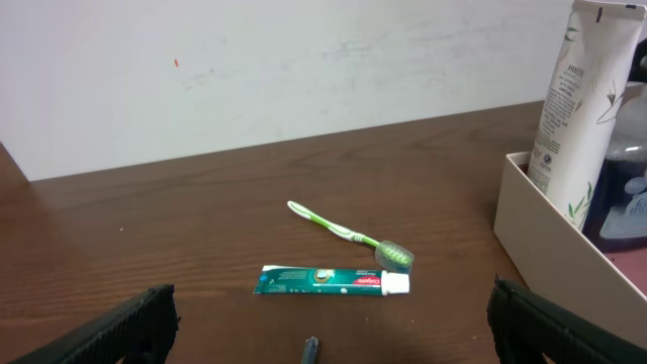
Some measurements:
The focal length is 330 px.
3D distance between the surface at (7, 182) and the surface at (444, 287): 77.1 centimetres
the surface at (521, 83) distance from the surface at (416, 248): 44.2 centimetres
distance camera to the surface at (521, 83): 59.4 centimetres
the surface at (23, 89) distance to camera: 54.2 centimetres
range to the surface at (257, 29): 51.8 centimetres
measured depth of the surface at (444, 287): 29.4 centimetres
